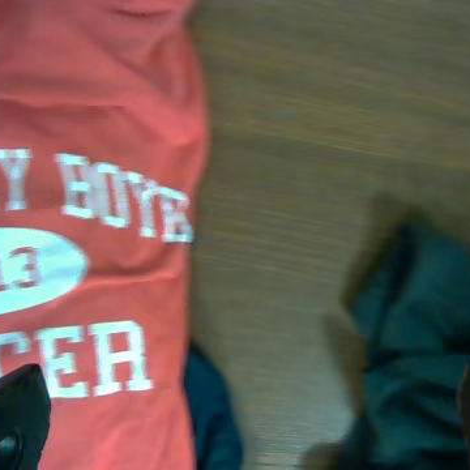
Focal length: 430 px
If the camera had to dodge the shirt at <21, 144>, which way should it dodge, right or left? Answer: right
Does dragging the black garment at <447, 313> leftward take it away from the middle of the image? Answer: no
